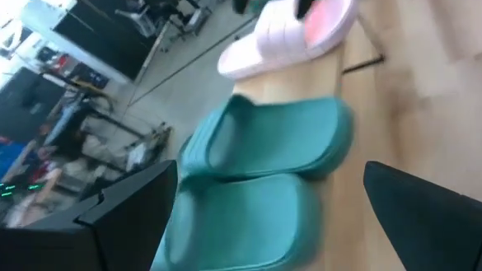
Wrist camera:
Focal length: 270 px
1. Left or right of the gripper: the nearer-to-shelf pink slide at 288,40?
right
2. Fingertips to the teal slide at 254,142: how far in inches? Just the number.
7.7
3. Would the jaws have to travel up or down in the wrist-cam image to be aimed directly at the nearer-to-shelf pink slide at 288,40?
up
